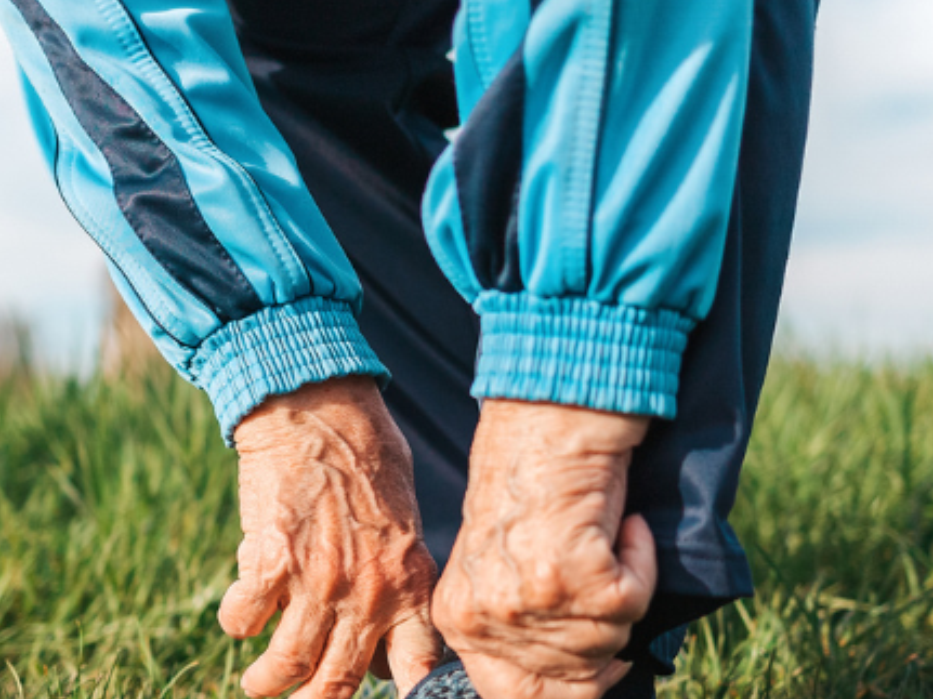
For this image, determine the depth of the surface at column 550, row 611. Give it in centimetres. 70.9 cm
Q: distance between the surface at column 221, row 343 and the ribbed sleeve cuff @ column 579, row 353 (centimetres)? 18.5 cm
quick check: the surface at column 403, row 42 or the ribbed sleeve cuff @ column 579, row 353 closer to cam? the ribbed sleeve cuff @ column 579, row 353
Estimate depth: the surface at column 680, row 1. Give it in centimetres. 70.1 cm
